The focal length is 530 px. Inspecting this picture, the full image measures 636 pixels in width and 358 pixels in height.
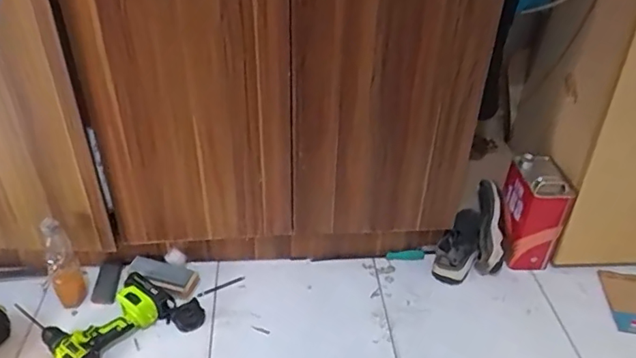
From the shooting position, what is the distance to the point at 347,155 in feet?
3.765

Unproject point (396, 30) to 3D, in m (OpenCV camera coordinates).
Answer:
(0.143, -0.272, 0.978)

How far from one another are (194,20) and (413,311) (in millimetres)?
782

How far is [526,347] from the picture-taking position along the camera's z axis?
1.164 m

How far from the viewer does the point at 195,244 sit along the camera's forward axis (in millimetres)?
1291

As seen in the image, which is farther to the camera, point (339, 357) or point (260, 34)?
point (339, 357)

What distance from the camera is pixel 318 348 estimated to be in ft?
3.754

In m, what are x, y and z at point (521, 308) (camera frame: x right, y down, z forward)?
(0.472, 0.301, 1.243)

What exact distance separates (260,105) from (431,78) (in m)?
0.344

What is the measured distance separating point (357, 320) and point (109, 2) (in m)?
0.814

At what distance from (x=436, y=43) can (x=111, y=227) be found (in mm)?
780

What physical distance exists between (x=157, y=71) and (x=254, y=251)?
50.6cm

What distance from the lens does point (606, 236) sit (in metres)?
1.665

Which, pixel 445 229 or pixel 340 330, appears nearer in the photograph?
pixel 340 330

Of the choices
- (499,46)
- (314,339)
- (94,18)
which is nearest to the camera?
(94,18)

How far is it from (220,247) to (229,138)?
1.027 feet

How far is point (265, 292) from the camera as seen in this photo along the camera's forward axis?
125.1cm

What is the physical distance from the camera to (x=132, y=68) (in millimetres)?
985

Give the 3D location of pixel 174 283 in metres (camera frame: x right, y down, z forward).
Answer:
(-0.328, 0.240, 1.222)

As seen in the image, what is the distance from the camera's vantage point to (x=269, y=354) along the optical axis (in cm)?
112.9

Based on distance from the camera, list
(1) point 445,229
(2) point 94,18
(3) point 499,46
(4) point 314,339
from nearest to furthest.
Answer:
(2) point 94,18 → (3) point 499,46 → (4) point 314,339 → (1) point 445,229

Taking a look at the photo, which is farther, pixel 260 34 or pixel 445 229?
pixel 445 229

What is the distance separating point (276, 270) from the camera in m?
1.305
